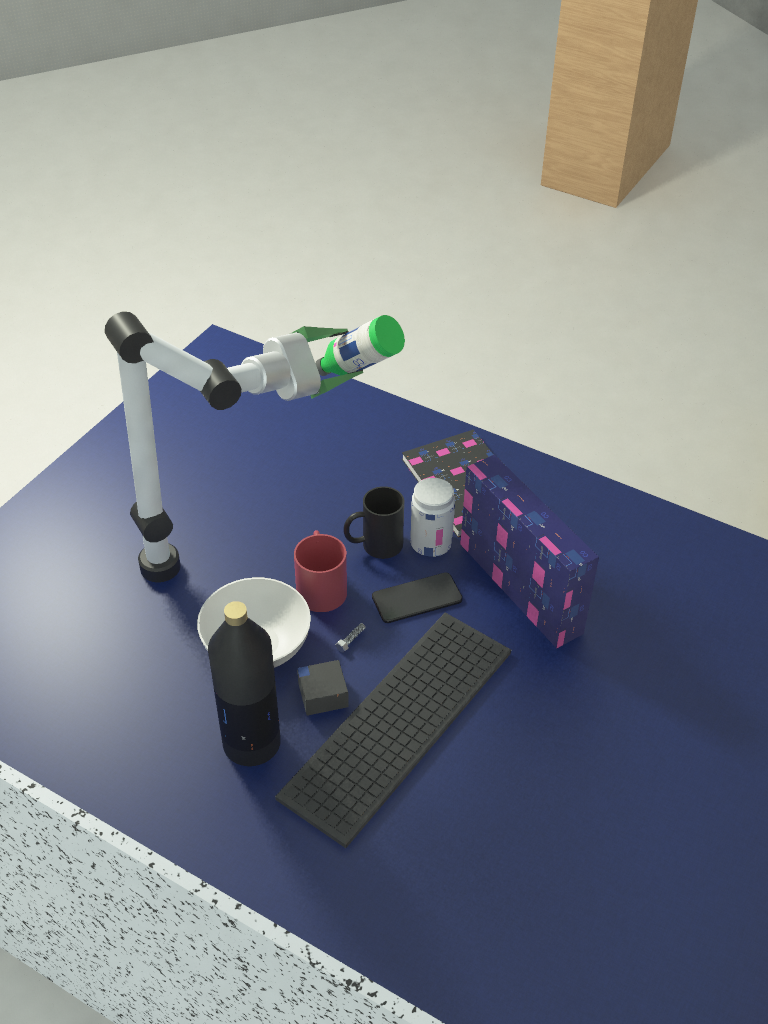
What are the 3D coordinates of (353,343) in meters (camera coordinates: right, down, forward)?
(-0.049, -0.272, 1.943)

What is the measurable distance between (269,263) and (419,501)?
1995 mm

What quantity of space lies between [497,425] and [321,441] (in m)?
1.064

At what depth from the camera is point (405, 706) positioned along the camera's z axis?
185.7cm

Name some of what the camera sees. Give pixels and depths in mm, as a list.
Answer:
- box (323, 687): 1852 mm
- bottle (244, 688): 1661 mm

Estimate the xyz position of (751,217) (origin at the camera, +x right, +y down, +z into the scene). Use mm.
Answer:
(1226, -982, 4018)

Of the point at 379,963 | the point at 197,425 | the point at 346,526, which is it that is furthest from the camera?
the point at 197,425

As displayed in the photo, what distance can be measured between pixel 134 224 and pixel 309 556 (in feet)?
7.522

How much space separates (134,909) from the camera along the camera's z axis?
1.667 meters

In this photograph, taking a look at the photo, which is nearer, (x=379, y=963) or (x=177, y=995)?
(x=379, y=963)

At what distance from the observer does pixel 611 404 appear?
10.957 feet

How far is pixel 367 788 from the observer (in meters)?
1.755

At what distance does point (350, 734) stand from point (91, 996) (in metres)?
0.746

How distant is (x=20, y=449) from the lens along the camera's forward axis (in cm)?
319.2

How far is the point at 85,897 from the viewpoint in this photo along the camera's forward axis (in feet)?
5.752

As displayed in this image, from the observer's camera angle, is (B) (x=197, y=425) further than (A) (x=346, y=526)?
Yes

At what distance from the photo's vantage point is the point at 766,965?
62.67 inches

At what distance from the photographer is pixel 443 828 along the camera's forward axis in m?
1.729
